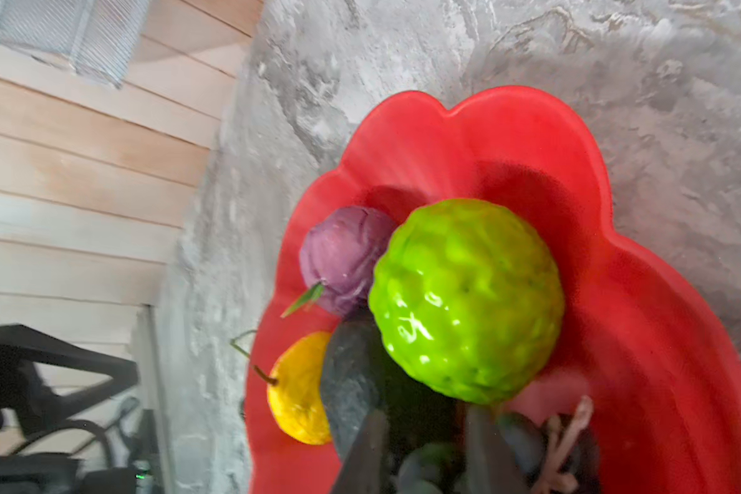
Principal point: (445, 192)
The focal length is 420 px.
(1) Relative to the gripper's fingertips, what are the x, y and z of the bumpy green ball? Camera axes x right, y down, z forward; units centimetres.
Solution: [1.5, -1.7, 4.0]
(2) x, y, z in centimetres of the dark avocado relative to the camera (x right, y down, z forward)?
Solution: [-2.4, 7.5, 17.9]
